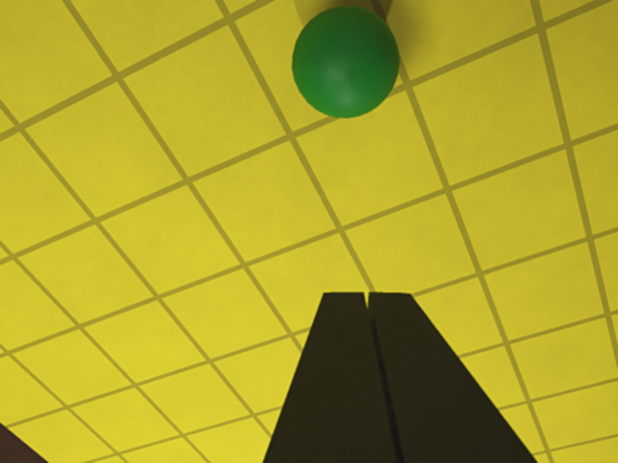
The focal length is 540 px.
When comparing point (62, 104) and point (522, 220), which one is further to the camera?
point (522, 220)

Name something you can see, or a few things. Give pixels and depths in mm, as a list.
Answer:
- ball (346, 62): 193 mm

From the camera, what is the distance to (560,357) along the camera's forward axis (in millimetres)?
330

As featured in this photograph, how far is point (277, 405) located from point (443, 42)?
0.833 feet

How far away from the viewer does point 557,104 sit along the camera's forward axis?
0.242 m

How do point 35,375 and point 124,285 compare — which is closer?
point 124,285

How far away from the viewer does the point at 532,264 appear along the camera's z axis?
291 millimetres

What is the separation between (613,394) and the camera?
1.135 feet

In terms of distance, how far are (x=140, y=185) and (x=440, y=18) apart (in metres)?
0.163

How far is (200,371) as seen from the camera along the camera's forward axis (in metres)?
0.349

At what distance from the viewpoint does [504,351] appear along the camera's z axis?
32.9cm

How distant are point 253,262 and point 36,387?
0.622ft

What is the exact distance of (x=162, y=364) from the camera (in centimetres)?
34.6

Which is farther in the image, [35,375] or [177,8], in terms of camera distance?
[35,375]

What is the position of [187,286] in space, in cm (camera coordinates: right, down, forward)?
(-7.0, 3.2, 30.9)

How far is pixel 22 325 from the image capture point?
0.331 meters

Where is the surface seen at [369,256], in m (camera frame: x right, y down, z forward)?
(0.033, 0.013, 0.292)

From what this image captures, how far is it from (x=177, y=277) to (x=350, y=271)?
98 mm
